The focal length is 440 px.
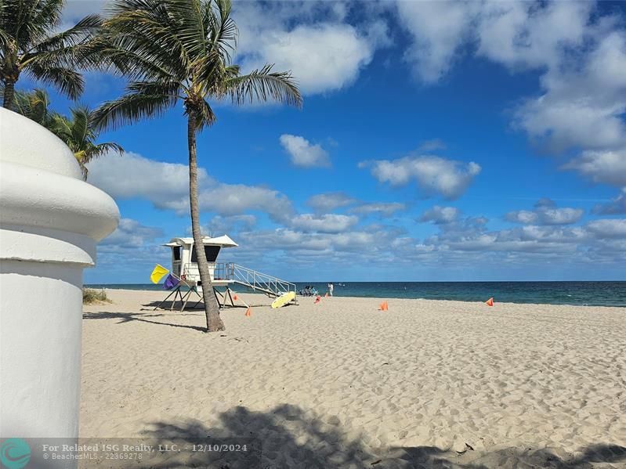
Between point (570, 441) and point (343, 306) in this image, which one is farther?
point (343, 306)

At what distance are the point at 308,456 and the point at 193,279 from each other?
54.2ft

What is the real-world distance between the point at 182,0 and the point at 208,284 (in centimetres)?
736

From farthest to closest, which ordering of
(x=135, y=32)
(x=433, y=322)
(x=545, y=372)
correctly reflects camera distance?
1. (x=433, y=322)
2. (x=135, y=32)
3. (x=545, y=372)

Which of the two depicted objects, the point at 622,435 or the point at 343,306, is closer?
the point at 622,435

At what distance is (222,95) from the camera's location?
1221 centimetres

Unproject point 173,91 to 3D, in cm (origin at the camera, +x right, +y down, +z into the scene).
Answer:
(-407, -419, 1290)

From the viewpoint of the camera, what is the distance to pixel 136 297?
119 ft

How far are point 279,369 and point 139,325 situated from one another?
796cm

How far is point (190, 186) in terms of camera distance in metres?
12.3

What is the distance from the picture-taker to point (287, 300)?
954 inches

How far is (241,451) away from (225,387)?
2248 mm

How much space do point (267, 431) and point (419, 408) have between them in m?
2.02

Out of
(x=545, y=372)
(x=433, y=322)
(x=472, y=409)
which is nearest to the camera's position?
(x=472, y=409)

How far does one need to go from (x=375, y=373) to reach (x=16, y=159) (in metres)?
7.12

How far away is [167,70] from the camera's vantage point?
40.7ft

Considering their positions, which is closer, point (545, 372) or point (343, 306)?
point (545, 372)

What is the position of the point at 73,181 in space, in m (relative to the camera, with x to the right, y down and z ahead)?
(-0.68, -0.15, 1.26)

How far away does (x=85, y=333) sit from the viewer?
12174mm

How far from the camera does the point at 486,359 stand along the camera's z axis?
8378 mm

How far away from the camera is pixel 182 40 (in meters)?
11.5

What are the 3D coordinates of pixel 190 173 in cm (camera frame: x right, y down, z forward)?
(-341, -170, 1233)

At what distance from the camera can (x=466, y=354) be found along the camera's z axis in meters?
8.98
